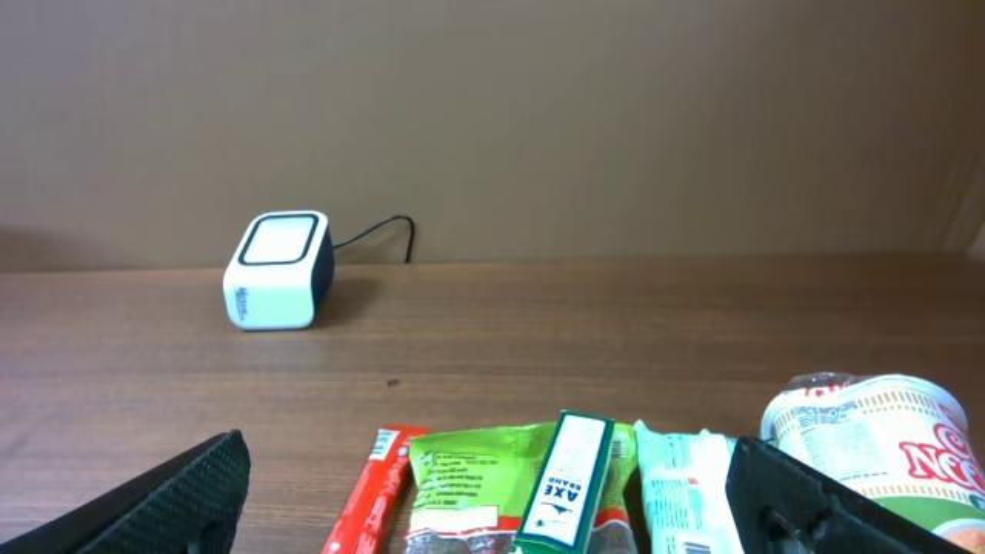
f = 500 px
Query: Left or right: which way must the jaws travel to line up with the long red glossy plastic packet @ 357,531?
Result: left
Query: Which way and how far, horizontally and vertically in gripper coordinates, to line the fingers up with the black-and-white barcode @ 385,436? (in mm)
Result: 73 millimeters to the left and 177 millimeters down
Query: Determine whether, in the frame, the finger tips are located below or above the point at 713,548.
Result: above
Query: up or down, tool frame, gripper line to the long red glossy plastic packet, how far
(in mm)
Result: 177 millimeters down
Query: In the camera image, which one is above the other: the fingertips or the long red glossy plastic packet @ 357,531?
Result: the fingertips
